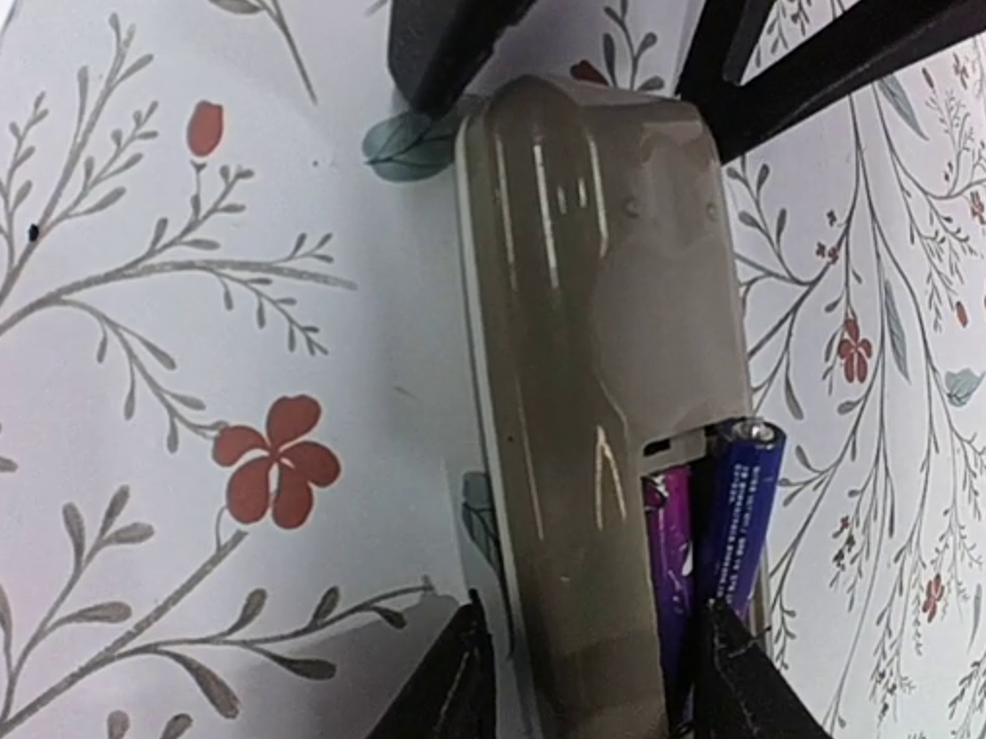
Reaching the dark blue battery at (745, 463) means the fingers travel 2.2 cm to the right, 2.6 cm up and 1.0 cm forward.
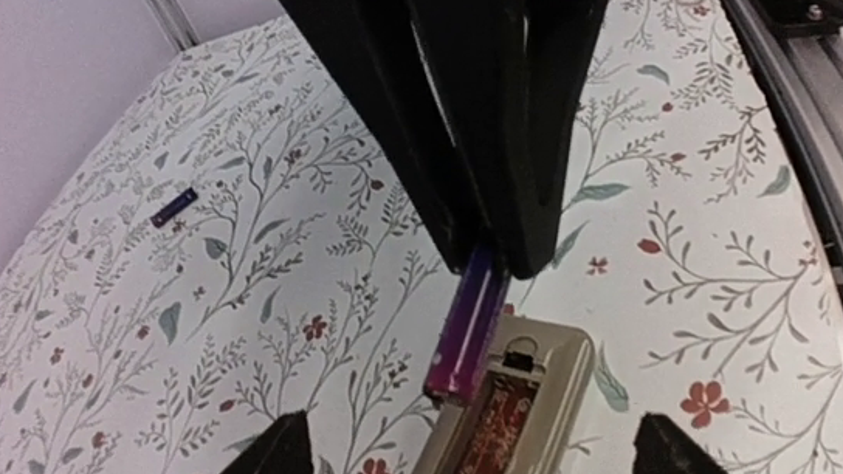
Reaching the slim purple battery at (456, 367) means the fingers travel 0.3 cm to the left, 1.5 cm up and 0.6 cm forward.
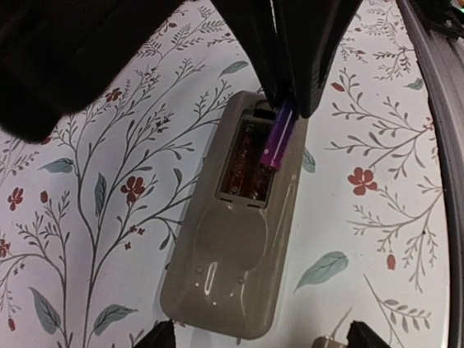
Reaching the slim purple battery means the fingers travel 0.9 cm to the right, 6.0 cm up and 6.0 cm forward.
